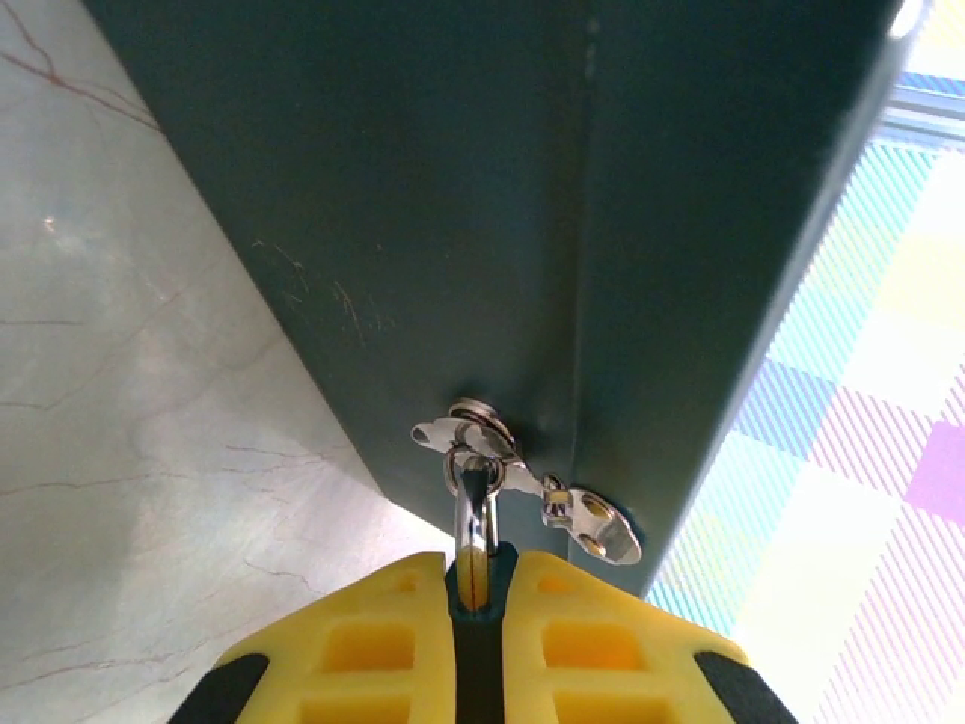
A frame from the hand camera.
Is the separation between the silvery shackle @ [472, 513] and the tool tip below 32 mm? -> yes
